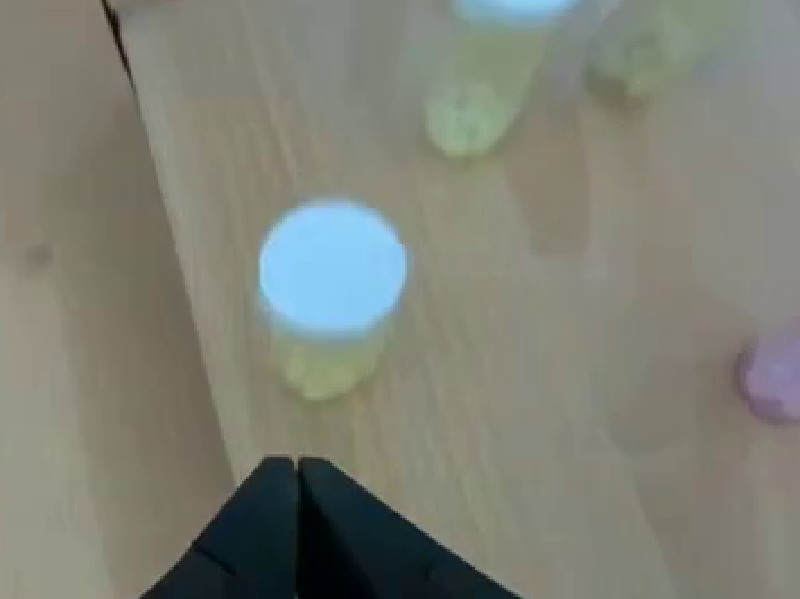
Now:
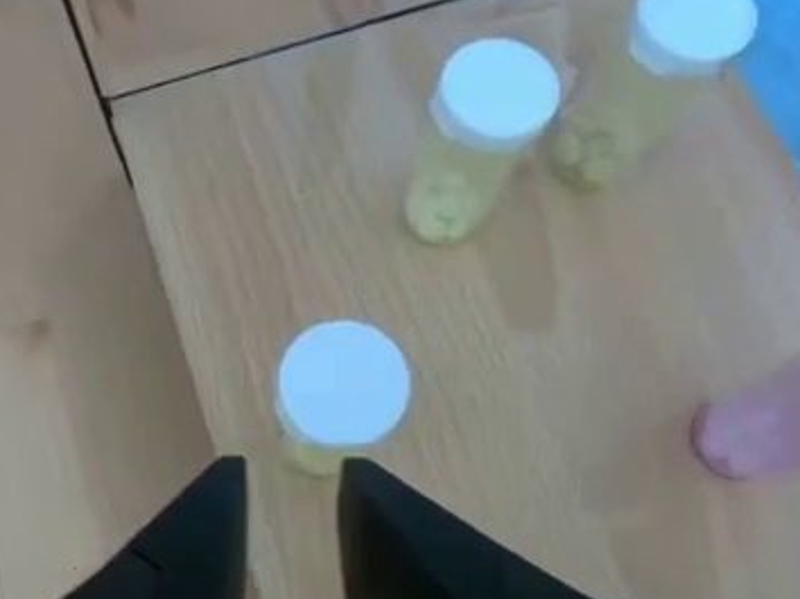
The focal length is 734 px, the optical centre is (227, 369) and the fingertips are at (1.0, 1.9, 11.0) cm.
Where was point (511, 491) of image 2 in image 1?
[528, 425]
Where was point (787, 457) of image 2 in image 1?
out of view
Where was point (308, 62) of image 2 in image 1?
out of view
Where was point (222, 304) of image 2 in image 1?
[222, 217]
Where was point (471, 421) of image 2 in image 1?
[487, 349]
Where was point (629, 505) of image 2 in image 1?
[660, 446]
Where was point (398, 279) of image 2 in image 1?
[416, 200]
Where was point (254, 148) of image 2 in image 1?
[266, 58]
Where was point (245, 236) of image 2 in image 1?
[251, 148]
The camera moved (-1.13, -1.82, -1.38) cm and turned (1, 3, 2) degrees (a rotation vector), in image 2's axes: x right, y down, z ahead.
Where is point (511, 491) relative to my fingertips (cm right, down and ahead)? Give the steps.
Match in image 1: (528, 425)
Lens distortion: small
Without the rotation = (528, 425) rotated by (-1, -3, -2) degrees = (486, 427)
Parallax in y = 427 - 491 = -64 px
Pixels from centre = 427 - 369 = 58 px
Depth = (focal length * move down - pixels from centre * move ahead) / parallax = (734 * (-1.82) - 58 * (-1.38)) / (-64) = (-1335.88 - (-80.04)) / (-64) = -1255.84 / (-64) = 19.6 cm
Right of the camera = (x - centre x) * depth / focal length = (511 - 227) * 19.6 / 734 = 7.6 cm
Down from the camera = (y - centre y) * depth / focal length = (491 - 369) * 19.6 / 734 = 3.3 cm
Offset = (right, down, depth) - fingertips = (7.6, 3.3, 19.6) - (1.0, 1.9, 11.0) = (6.6, 1.4, 8.6) cm
Is that point where the fingertips would close? no
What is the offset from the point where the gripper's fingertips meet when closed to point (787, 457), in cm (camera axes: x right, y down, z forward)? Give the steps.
Match in image 1: out of view, so can't triangulate
Depth: about 17.2 cm
Right of the camera: about 13.3 cm
Down from the camera: about 2.1 cm
Offset = (right, down, depth) - fingertips = (13.3, 2.1, 17.2) - (1.0, 1.9, 11.0) = (12.3, 0.2, 6.2) cm
Is that point where the fingertips would close? no
